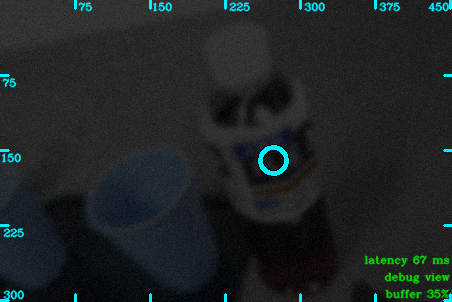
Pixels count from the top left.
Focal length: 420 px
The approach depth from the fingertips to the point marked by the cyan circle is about 12 centimetres.
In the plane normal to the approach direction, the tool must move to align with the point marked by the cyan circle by 3 centimetres to the right and 1 centimetre up.
